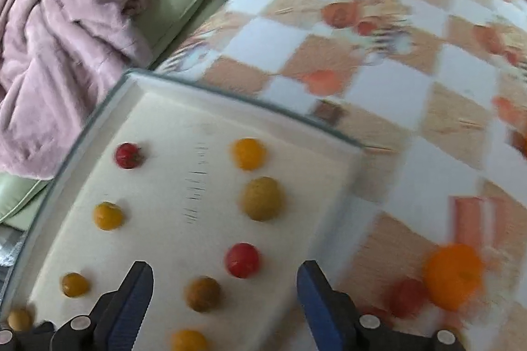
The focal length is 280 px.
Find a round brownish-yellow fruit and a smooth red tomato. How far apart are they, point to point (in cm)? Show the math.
Round brownish-yellow fruit: pixel (262, 197), depth ~ 16.2 cm
Smooth red tomato: pixel (242, 259), depth ~ 16.3 cm
Gap in the image plane ~ 3.8 cm
Depth gap = 16.3 - 16.2 = 0.1 cm
Distance = sqrt(gap in the image plane**2 + depth gap**2) = sqrt(3.8**2 + 0.1**2) = 3.8 cm
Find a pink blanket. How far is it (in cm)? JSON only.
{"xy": [33, 36], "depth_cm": 39.1}
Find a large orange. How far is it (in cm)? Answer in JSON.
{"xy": [454, 270], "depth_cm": 10.8}
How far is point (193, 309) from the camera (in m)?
0.160
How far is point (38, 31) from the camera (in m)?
0.389
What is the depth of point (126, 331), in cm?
8.2
